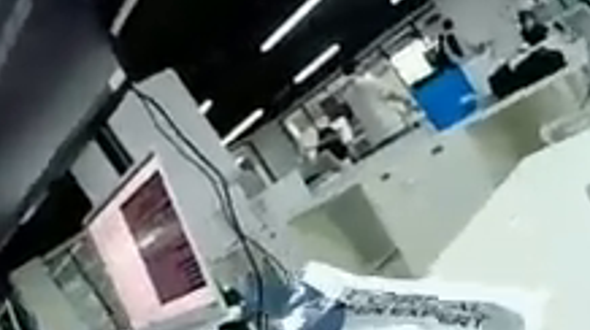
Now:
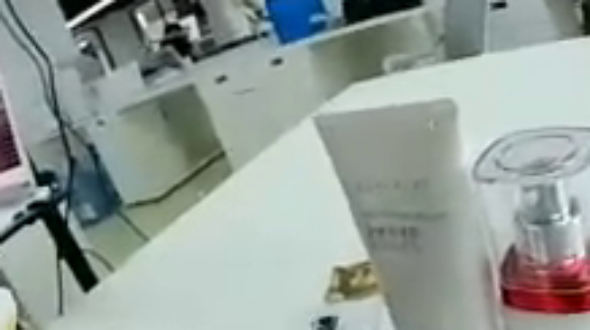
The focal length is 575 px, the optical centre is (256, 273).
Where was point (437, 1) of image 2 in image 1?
[577, 59]
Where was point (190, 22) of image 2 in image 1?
[342, 125]
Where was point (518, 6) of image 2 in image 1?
out of view
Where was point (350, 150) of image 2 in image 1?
out of view
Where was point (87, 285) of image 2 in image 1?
out of view
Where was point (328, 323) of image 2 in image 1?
out of view
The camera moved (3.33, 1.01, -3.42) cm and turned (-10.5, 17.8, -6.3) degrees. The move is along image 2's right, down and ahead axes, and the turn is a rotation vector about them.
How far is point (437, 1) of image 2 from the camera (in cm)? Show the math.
Match in image 1: (577, 59)
Lens distortion: too large to triangulate
Depth ≈ 232.5 cm
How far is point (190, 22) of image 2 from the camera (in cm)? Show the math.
Match in image 1: (342, 125)
Lens distortion: too large to triangulate
Depth ≈ 501.0 cm
